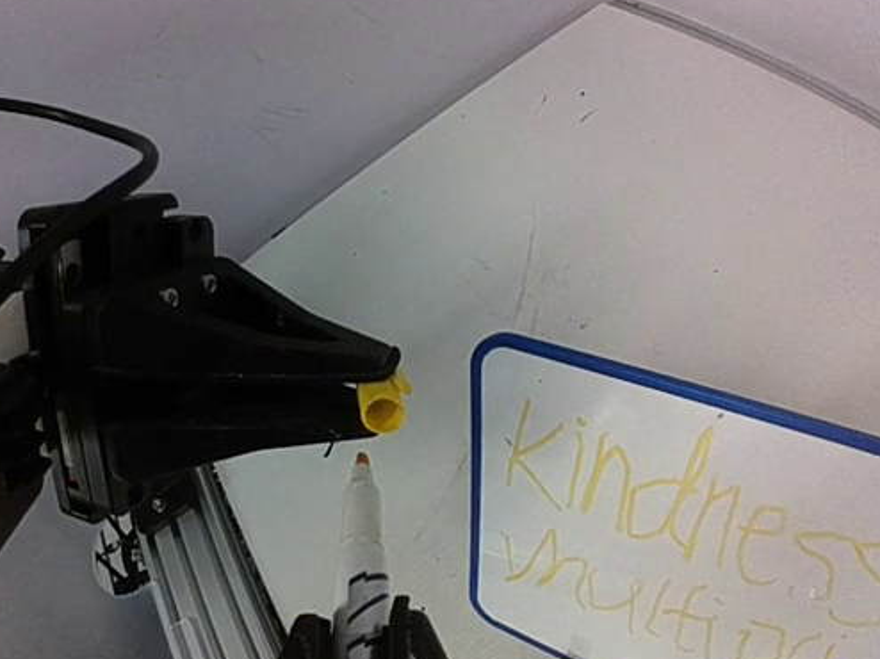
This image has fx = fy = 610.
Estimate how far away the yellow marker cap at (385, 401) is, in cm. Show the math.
True size ~ 1.3 cm
Opposite edges: (379, 383), (396, 430)
Size in pixels = sqrt((396 - 379)**2 + (430 - 383)**2) = 50 px
Distance from the camera = focal length * true size / size in pixels = 610 * 1.3 / 50 = 15.9 cm
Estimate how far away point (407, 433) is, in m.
0.487
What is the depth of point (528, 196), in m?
0.562
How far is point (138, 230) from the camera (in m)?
0.189
